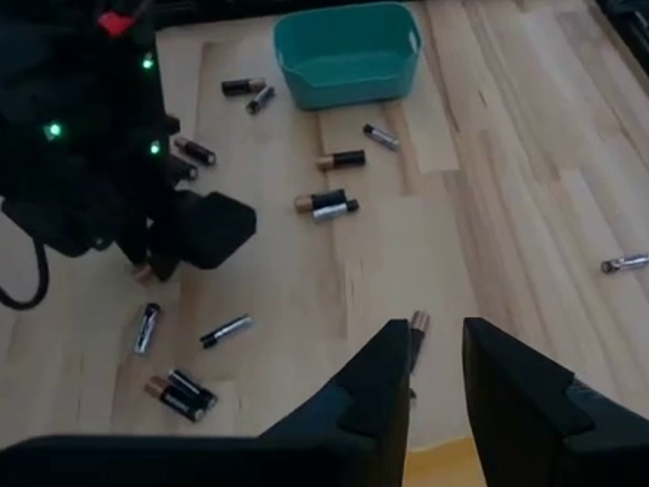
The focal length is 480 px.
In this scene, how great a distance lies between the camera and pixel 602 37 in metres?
0.566

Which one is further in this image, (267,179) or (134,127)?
(267,179)

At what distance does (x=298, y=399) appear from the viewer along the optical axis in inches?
14.36

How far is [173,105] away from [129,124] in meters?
0.265

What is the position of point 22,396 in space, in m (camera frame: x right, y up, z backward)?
(-0.230, -0.118, -0.395)

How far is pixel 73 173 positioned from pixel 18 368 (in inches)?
8.18

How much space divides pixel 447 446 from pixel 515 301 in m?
0.137

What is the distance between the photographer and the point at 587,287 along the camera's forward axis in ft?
1.259

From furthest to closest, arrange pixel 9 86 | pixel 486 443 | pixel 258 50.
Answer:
pixel 258 50 > pixel 9 86 > pixel 486 443

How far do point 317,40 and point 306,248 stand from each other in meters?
0.276

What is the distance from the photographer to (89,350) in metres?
0.410

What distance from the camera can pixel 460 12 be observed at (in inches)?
24.54

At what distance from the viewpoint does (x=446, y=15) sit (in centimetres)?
62.2

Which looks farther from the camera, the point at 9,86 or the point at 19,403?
the point at 19,403

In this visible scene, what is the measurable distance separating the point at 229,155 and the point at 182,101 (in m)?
0.112

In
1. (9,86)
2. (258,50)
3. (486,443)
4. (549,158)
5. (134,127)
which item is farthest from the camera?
(258,50)

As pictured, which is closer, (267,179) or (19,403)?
(19,403)

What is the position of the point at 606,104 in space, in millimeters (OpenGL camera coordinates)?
(315, 156, -502)

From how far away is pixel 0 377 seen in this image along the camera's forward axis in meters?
0.406

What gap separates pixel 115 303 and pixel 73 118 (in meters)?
0.201

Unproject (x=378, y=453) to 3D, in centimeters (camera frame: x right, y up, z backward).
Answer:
(0.7, -2.8, -6.2)

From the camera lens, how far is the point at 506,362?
77 mm

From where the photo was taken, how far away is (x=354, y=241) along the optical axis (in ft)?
1.439
